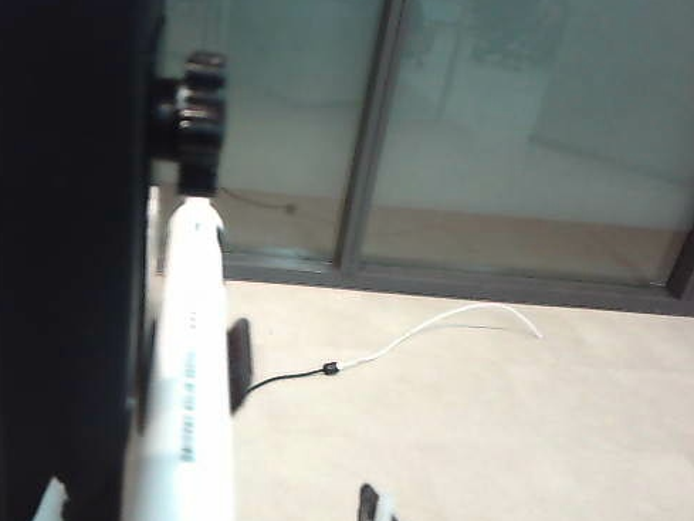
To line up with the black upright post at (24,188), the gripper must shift left.
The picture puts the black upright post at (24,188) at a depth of 9 centimeters.
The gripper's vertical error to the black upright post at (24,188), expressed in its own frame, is 4 centimeters up.
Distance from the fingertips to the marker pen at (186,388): 2 centimeters.
